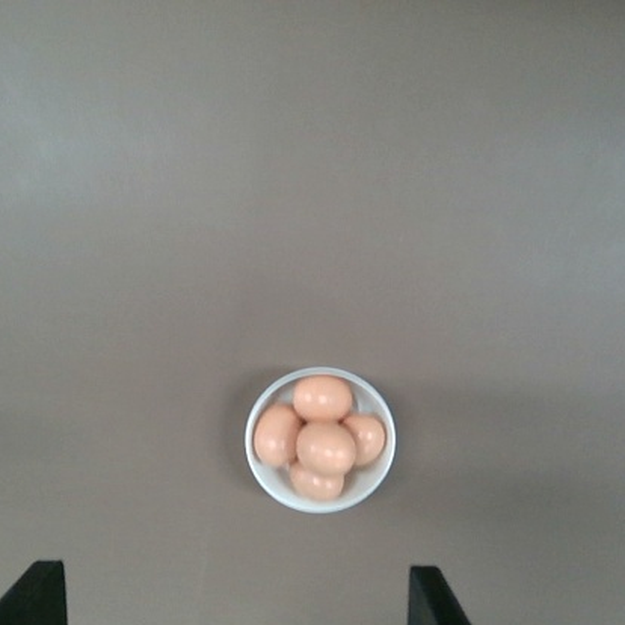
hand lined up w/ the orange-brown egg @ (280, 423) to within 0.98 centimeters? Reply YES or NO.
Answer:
NO
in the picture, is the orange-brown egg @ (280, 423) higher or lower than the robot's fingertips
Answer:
The orange-brown egg @ (280, 423) is higher in the picture.
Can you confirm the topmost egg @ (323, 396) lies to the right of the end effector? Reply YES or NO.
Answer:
YES
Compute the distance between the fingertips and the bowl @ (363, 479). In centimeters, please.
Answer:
Close to 32.9 centimeters.
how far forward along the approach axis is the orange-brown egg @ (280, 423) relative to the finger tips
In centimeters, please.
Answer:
29.4 centimeters.
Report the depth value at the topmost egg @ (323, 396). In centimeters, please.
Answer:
Roughly 45.3 centimeters.
